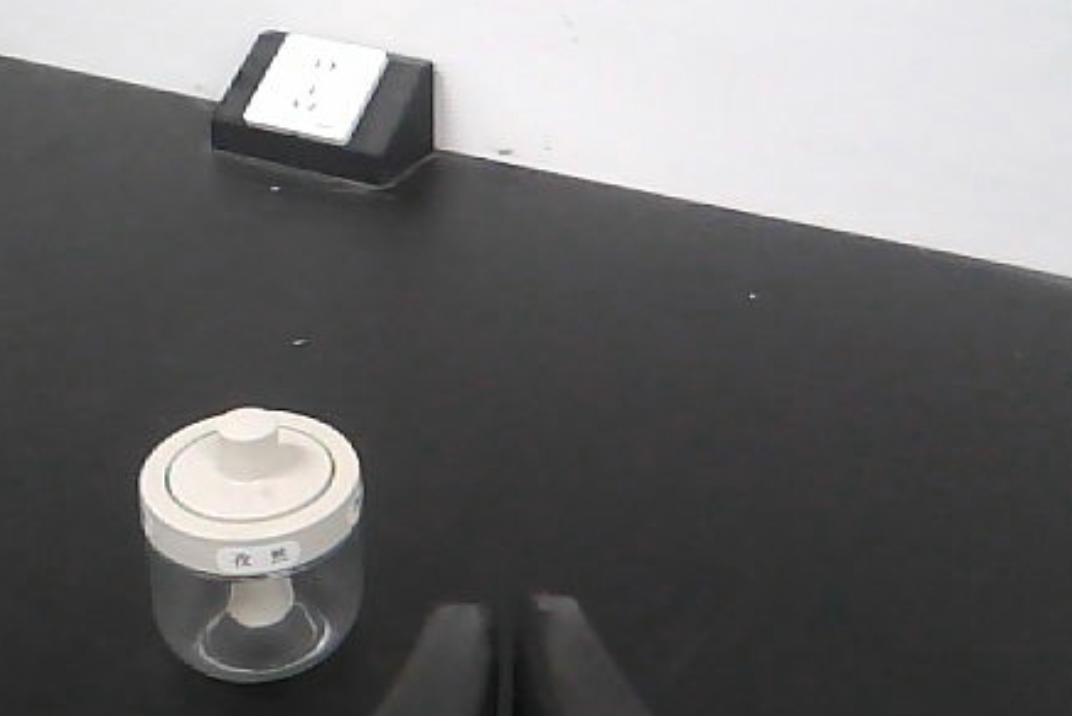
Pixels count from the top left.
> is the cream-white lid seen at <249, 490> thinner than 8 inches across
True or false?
true
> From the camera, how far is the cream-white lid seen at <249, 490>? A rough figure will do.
It's roughly 43 centimetres from the lens.
